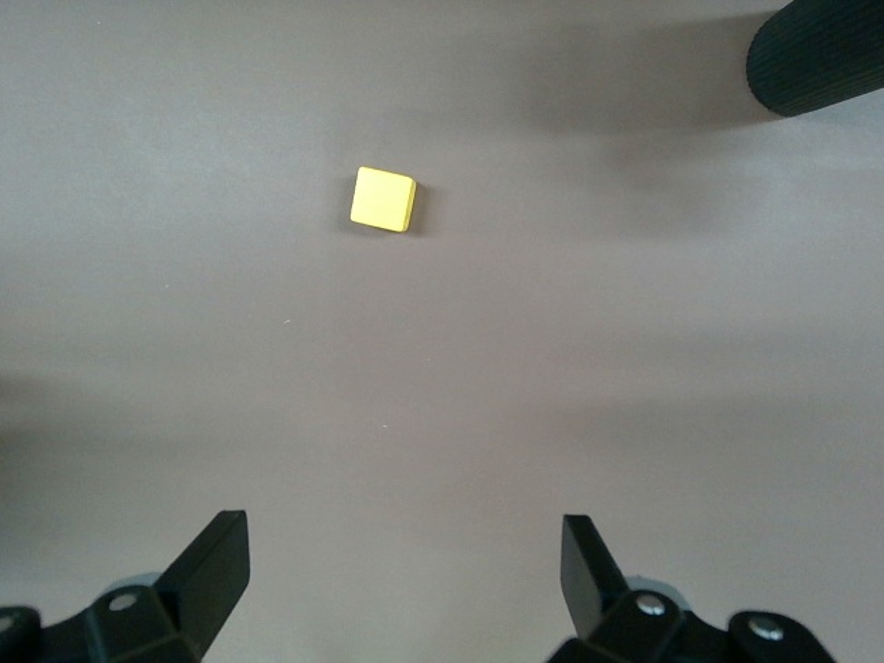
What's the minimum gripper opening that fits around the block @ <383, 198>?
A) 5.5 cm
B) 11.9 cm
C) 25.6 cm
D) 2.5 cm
A) 5.5 cm
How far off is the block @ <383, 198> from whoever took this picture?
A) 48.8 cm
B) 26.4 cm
A) 48.8 cm
